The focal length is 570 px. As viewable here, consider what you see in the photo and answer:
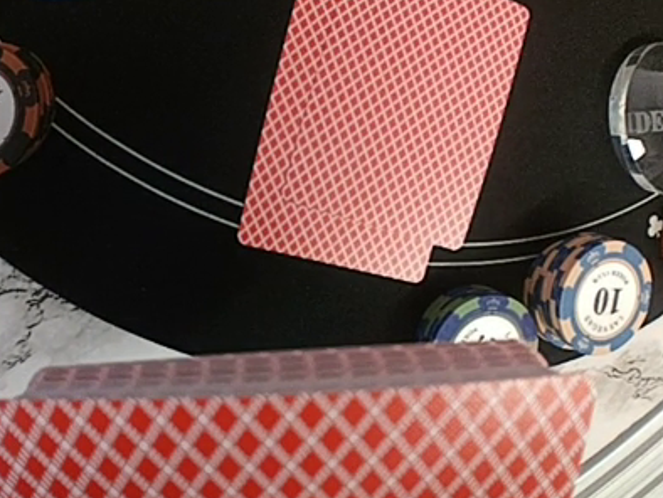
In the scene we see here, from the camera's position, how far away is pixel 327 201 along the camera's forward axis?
17.8 centimetres

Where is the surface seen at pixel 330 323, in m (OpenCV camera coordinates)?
(0.000, 0.025, 0.187)

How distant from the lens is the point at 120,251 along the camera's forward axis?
0.170 m

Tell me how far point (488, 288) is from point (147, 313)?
0.377 ft

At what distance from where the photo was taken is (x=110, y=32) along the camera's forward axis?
0.156 meters

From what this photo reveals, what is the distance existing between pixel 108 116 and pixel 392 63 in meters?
0.090

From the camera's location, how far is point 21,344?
172 mm

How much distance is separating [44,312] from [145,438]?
0.480 ft

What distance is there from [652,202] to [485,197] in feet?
0.249

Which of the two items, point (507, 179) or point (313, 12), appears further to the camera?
point (507, 179)

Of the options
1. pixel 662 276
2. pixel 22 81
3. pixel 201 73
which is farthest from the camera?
pixel 662 276

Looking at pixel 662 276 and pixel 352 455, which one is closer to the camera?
pixel 352 455

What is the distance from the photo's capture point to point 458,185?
0.185 m

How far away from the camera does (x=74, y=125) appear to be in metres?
0.160

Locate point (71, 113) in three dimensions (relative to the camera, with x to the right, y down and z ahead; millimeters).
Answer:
(-79, -43, 159)

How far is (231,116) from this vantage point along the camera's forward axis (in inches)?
6.63

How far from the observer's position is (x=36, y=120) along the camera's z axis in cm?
14.2

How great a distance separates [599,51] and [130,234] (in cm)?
17.5

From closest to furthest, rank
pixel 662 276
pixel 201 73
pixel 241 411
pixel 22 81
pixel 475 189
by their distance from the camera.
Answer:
pixel 241 411 → pixel 22 81 → pixel 201 73 → pixel 475 189 → pixel 662 276

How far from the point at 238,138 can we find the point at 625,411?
0.648ft

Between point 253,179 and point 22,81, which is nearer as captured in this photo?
point 22,81

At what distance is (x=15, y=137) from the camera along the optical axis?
0.463 feet

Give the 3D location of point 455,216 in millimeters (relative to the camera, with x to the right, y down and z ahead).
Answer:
(41, -11, 187)
